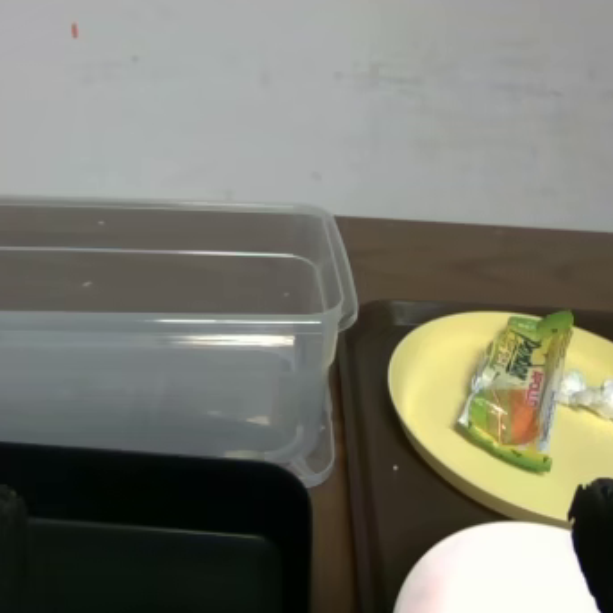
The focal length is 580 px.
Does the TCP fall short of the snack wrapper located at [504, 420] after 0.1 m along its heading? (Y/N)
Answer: Y
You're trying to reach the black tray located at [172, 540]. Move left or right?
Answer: left
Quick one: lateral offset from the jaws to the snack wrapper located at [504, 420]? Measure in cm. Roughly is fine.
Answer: right: 12 cm
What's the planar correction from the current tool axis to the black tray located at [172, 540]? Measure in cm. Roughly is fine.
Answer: left: 6 cm; down: 15 cm
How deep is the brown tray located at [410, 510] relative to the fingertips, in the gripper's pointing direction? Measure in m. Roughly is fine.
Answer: roughly 0.15 m
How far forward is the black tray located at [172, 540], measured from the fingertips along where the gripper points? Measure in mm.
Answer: roughly 126 mm
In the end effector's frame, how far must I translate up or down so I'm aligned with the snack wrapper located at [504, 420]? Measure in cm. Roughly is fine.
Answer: down: 14 cm
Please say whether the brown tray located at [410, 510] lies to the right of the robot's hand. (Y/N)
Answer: Y
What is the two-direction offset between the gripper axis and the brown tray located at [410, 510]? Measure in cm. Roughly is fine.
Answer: right: 6 cm; down: 15 cm
